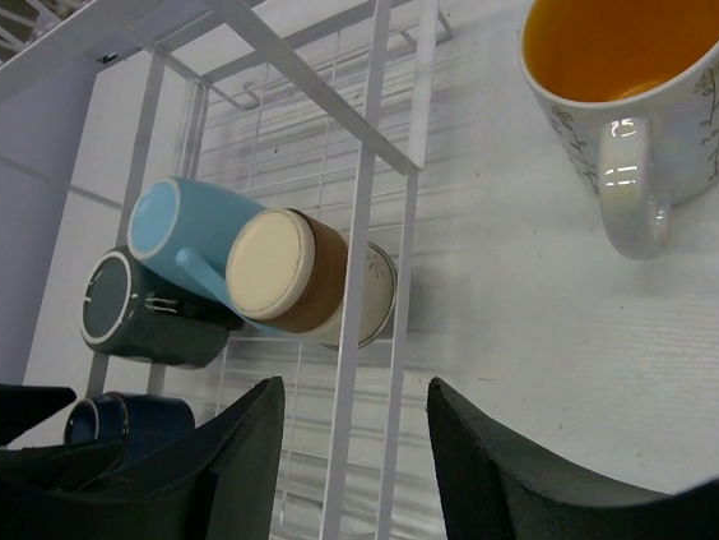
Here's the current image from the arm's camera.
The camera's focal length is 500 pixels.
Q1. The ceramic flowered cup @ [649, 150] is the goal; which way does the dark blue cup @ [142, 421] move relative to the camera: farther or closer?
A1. closer

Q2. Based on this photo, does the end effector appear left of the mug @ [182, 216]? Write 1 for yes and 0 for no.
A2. 0

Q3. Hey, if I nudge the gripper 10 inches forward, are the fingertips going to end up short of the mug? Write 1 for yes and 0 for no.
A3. 0

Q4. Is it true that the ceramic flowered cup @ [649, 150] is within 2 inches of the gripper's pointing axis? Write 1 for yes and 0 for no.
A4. 0

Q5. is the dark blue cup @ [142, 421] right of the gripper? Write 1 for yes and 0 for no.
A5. 0

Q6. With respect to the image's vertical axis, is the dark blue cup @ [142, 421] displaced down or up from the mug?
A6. down

